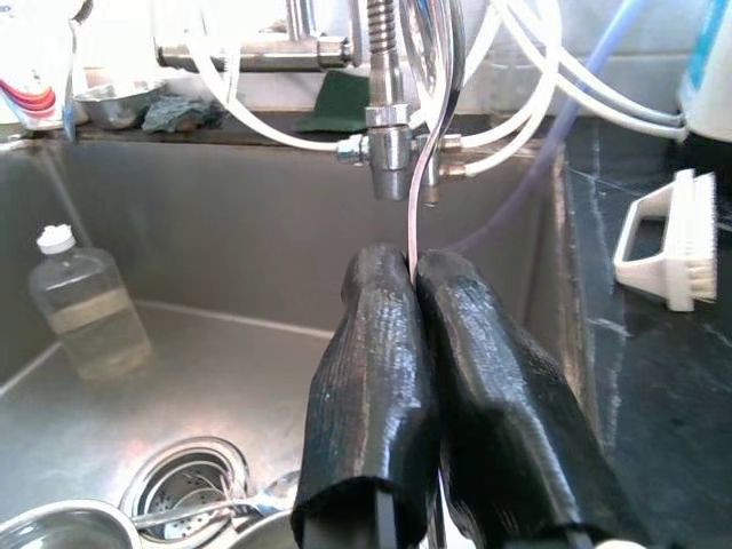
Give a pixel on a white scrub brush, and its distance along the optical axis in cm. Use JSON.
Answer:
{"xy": [676, 240], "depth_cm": 17.3}

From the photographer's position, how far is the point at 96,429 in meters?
0.44

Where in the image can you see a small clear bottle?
[86, 303]

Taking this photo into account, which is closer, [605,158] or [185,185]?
[605,158]

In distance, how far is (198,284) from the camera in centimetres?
53.2

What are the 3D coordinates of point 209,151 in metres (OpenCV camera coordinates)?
(-0.143, -0.103, 0.424)

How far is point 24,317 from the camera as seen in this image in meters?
0.49

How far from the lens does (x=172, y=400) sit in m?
0.46

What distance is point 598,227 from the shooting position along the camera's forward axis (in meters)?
0.23

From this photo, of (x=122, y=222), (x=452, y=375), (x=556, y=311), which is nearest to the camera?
(x=452, y=375)

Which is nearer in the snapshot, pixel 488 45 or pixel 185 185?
pixel 488 45

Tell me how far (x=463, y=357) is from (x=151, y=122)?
449mm

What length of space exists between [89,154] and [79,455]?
295mm

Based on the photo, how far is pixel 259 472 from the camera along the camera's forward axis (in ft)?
1.29

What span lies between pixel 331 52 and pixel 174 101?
0.598 feet

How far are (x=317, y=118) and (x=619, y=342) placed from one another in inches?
12.04

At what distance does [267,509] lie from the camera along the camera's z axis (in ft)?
1.17

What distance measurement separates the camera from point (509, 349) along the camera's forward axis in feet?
0.20

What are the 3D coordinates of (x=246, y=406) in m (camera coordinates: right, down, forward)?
(-0.116, 0.140, 0.450)

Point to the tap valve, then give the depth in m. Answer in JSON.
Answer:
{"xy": [389, 144], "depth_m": 0.242}
